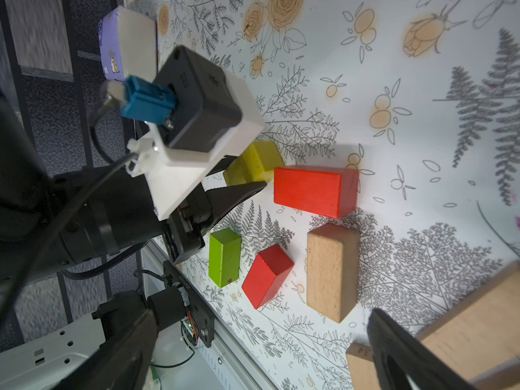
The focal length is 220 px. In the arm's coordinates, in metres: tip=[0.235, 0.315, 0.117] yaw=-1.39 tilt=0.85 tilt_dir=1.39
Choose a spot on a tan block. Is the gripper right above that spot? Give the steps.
Tan block: at (332, 241)
Spot straight below the gripper: (346, 260)
Offset right in the image: about -0.008 m
Offset up in the image: about 0.011 m
Image right, in the arm's axes = (cos(yaw), sin(yaw)) = (cos(-1.39), sin(-1.39)) = (0.180, -0.984)
Image up, in the arm's axes = (-sin(yaw), cos(yaw)) = (0.984, 0.180)
Move = offset right * image right + offset up * image up = -0.008 * (0.180, -0.984) + 0.011 * (0.984, 0.180) = (0.009, 0.010) m
New position = tip + move = (0.235, 0.315) + (0.009, 0.010) = (0.244, 0.325) m
Distance to move = sqrt(0.009^2 + 0.010^2) = 0.013 m
Lined up (within 0.02 m)? 0.013 < 0.02, so yes
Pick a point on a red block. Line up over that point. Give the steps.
Red block: at (319, 190)
Spot straight below the gripper: (346, 260)
Offset right in the image: about -0.021 m
Offset up in the image: about 0.043 m
Image right, in the arm's axes = (cos(yaw), sin(yaw)) = (cos(-1.39), sin(-1.39)) = (0.180, -0.984)
Image up, in the arm's axes = (-sin(yaw), cos(yaw)) = (0.984, 0.180)
Move = offset right * image right + offset up * image up = -0.021 * (0.180, -0.984) + 0.043 * (0.984, 0.180) = (0.039, 0.028) m
New position = tip + move = (0.235, 0.315) + (0.039, 0.028) = (0.274, 0.343) m
Distance to move = sqrt(0.039^2 + 0.028^2) = 0.048 m
Lined up before the move (within 0.02 m)? 0.048 >= 0.02, so no
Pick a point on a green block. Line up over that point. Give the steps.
Green block: at (224, 266)
Spot straight below the gripper: (346, 260)
Offset right in the image: about -0.151 m
Offset up in the image: about -0.063 m
Image right, in the arm's axes = (cos(yaw), sin(yaw)) = (cos(-1.39), sin(-1.39)) = (0.180, -0.984)
Image up, in the arm's axes = (-sin(yaw), cos(yaw)) = (0.984, 0.180)
Move = offset right * image right + offset up * image up = -0.151 * (0.180, -0.984) + (-0.063) * (0.984, 0.180) = (-0.089, 0.137) m
New position = tip + move = (0.235, 0.315) + (-0.089, 0.137) = (0.146, 0.452) m
Distance to move = sqrt((-0.089)^2 + 0.137^2) = 0.163 m
Lined up before the move (within 0.02 m)? 0.163 >= 0.02, so no
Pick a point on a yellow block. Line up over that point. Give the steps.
Yellow block: at (254, 165)
Spot straight below the gripper: (346, 260)
Offset right in the image: about -0.091 m
Offset up in the image: about 0.055 m
Image right, in the arm's axes = (cos(yaw), sin(yaw)) = (cos(-1.39), sin(-1.39)) = (0.180, -0.984)
Image up, in the arm's axes = (-sin(yaw), cos(yaw)) = (0.984, 0.180)
Move = offset right * image right + offset up * image up = -0.091 * (0.180, -0.984) + 0.055 * (0.984, 0.180) = (0.038, 0.099) m
New position = tip + move = (0.235, 0.315) + (0.038, 0.099) = (0.273, 0.414) m
Distance to move = sqrt(0.038^2 + 0.099^2) = 0.106 m
Lined up before the move (within 0.02 m)? 0.106 >= 0.02, so no
